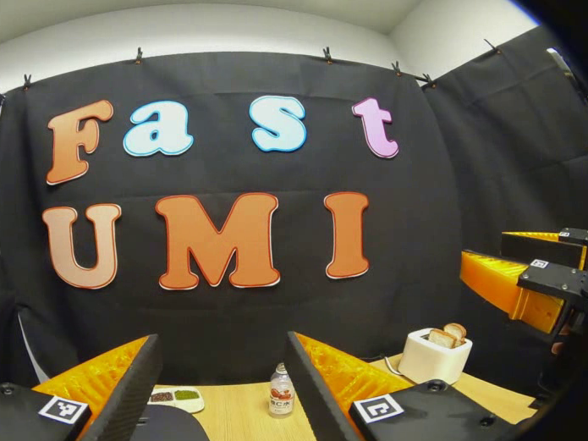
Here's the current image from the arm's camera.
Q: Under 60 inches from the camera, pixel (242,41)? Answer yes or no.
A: yes
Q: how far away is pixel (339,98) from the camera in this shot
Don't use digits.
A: thirty-five inches
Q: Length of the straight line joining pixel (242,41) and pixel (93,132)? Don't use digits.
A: thirty-one inches
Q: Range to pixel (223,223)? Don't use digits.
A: twenty-nine inches
